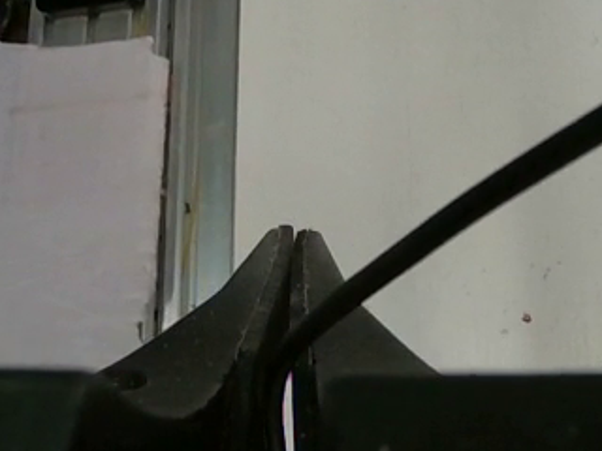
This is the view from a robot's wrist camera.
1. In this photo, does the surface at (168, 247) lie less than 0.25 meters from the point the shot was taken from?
Nope
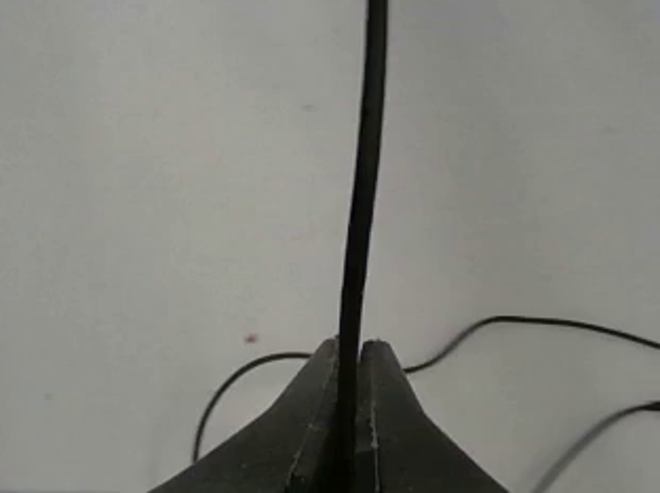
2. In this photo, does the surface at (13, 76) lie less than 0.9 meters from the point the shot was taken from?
Yep
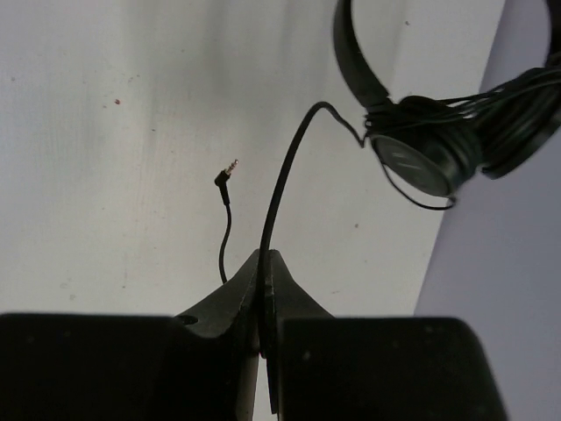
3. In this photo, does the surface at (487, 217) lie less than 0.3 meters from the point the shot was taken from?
Nope
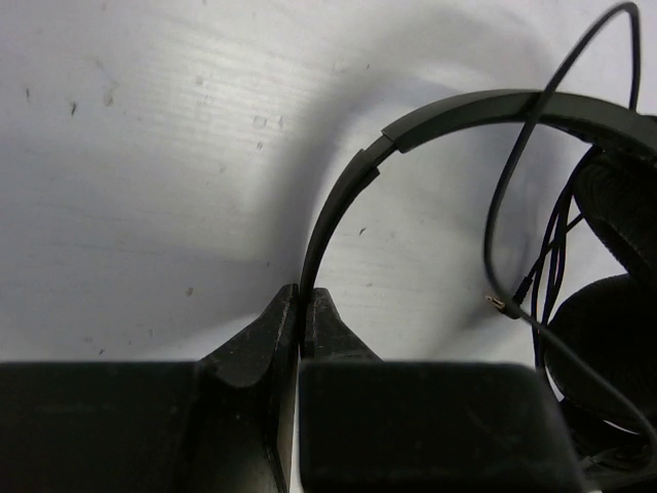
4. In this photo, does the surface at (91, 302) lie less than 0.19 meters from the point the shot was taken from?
Yep
